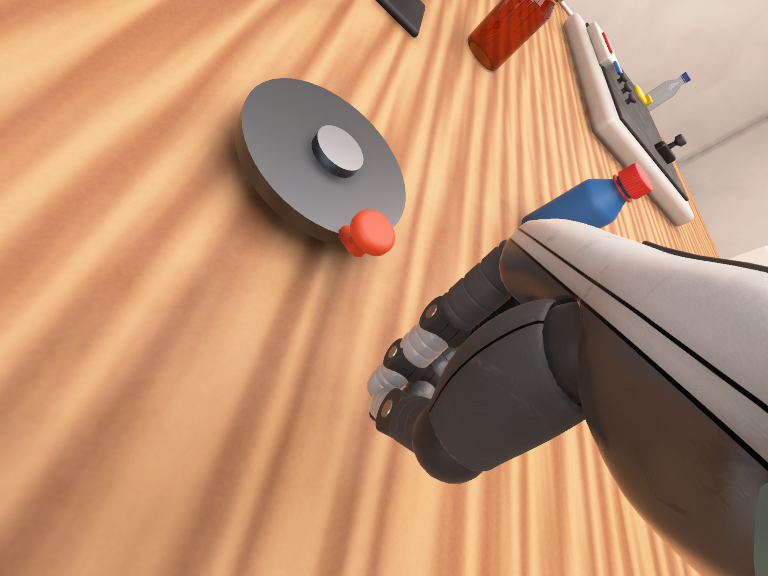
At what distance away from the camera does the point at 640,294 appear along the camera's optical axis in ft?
0.217

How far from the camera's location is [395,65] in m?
0.405

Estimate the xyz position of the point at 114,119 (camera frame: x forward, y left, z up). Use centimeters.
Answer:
(19.4, 13.8, 8.6)

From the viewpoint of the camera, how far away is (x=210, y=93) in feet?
0.780

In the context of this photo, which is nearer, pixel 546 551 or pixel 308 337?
pixel 308 337

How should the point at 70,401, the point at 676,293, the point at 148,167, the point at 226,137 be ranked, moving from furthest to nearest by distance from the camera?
1. the point at 226,137
2. the point at 148,167
3. the point at 70,401
4. the point at 676,293

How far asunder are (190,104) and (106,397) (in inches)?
6.71

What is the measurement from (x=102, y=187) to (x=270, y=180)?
7.7 cm

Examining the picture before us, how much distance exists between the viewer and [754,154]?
227.0 cm

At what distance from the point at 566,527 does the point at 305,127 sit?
340mm

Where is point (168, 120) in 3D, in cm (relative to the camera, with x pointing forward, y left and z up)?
(21.2, 12.1, 9.4)

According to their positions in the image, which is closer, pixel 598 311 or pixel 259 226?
pixel 598 311

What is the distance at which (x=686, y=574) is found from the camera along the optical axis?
363mm

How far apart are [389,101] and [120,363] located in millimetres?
321

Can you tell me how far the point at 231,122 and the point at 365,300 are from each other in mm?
141

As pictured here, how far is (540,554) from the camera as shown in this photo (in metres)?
0.257

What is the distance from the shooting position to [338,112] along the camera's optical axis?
26.8 cm

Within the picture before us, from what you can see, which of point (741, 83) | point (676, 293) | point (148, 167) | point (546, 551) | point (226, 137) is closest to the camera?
point (676, 293)

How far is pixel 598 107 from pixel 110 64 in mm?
969

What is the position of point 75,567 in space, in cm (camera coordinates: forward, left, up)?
(12.6, 10.2, -9.3)

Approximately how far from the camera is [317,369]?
20.9 cm

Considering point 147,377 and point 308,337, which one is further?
point 308,337

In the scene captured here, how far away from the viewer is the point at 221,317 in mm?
188
